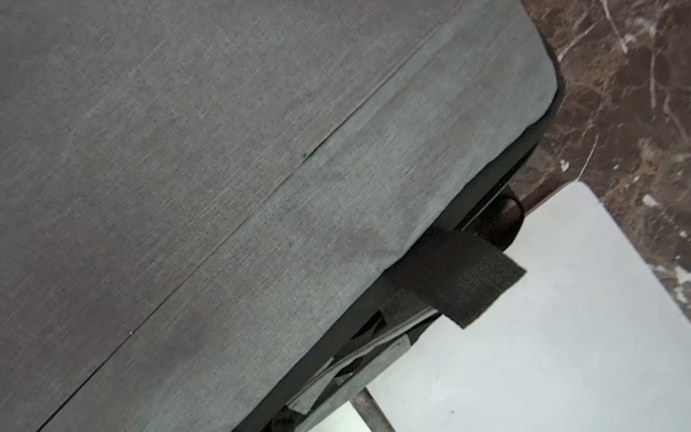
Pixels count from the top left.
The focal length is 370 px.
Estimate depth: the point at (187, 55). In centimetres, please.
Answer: About 16.3 centimetres
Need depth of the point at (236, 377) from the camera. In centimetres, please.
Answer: About 15.5 centimetres
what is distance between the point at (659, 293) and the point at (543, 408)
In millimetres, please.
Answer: About 118 millimetres
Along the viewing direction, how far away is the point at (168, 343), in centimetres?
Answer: About 14.7 centimetres
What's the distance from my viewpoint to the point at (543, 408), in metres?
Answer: About 0.277 metres
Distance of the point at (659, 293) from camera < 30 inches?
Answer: Yep
